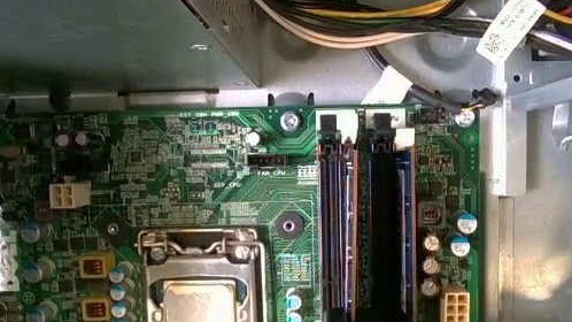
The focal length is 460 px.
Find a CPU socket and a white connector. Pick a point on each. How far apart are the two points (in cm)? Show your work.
CPU socket: pixel (205, 275), depth ≈ 18.9 cm
White connector: pixel (69, 194), depth ≈ 18.2 cm
Gap across the image ≈ 6.3 cm
Depth gap = 18.9 − 18.2 = 0.7 cm
Total distance = √(gap across the image² + depth gap²) = √(6.3² + 0.7²) = 6.3 cm
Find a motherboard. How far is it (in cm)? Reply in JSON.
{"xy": [131, 250], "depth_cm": 19.2}
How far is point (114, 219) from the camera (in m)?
0.191
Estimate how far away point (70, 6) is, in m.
0.086
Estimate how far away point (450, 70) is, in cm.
19.6
